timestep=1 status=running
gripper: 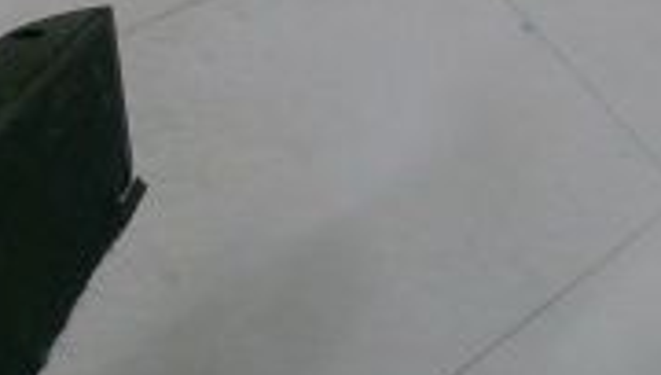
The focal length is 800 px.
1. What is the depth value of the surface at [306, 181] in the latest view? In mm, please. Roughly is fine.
153
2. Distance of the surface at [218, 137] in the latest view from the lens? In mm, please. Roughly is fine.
155
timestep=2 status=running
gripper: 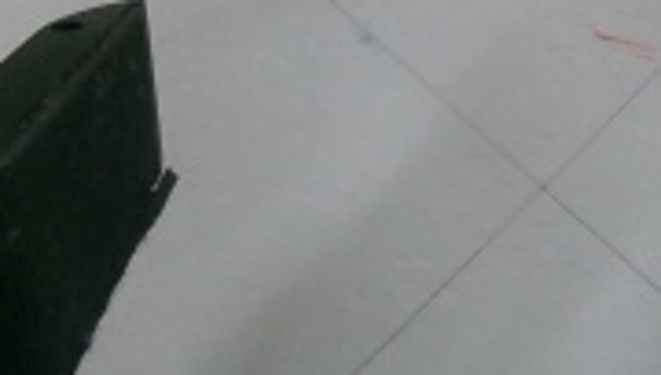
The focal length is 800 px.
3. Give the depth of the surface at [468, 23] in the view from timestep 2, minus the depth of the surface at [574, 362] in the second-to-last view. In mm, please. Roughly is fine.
33
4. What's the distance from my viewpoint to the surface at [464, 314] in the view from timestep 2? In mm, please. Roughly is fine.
148
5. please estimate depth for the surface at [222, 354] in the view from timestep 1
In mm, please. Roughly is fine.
138
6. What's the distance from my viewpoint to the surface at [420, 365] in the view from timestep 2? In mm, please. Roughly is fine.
144
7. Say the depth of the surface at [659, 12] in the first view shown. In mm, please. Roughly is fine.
179
